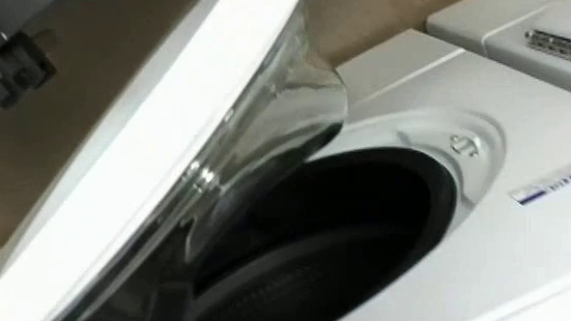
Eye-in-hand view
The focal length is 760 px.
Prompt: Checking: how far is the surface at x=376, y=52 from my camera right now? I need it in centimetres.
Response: 112.4 centimetres

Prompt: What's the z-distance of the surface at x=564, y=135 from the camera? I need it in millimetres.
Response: 603 millimetres

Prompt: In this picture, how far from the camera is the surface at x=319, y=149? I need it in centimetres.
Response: 81.0 centimetres

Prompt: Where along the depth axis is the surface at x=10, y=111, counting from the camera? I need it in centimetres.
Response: 113.7 centimetres

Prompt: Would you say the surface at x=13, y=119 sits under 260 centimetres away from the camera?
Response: yes

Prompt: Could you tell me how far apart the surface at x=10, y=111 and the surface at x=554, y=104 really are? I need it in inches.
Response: 31.4 inches

